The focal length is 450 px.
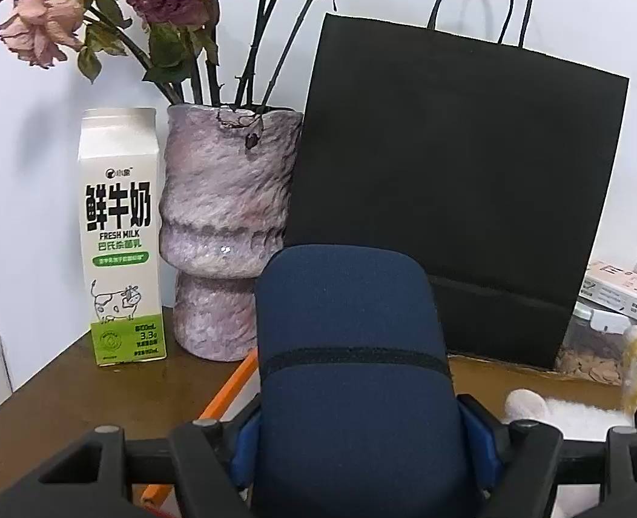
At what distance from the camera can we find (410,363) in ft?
0.427

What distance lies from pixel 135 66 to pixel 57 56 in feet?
0.660

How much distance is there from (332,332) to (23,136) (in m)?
0.631

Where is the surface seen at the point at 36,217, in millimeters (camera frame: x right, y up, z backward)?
(-419, 67, -574)

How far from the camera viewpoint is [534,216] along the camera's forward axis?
327 millimetres

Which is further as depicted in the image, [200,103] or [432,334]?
[200,103]

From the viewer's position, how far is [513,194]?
32.8cm

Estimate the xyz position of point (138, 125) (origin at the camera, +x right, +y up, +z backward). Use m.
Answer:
(-0.160, 0.119, -0.367)

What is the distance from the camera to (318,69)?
1.110 ft

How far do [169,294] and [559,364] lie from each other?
1.294 feet

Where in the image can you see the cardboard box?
(231, 389)

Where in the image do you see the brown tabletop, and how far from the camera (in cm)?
[37, 414], 31.4 cm

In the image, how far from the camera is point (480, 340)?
36.4 cm

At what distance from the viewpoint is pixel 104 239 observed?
1.183ft

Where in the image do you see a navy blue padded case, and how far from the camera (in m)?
(349,371), 0.126 m

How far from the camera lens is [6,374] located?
694 mm

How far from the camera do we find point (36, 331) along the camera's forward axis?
641 mm

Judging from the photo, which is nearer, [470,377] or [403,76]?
[403,76]

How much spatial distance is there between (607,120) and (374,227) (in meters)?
0.209

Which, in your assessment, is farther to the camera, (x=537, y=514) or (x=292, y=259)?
(x=292, y=259)
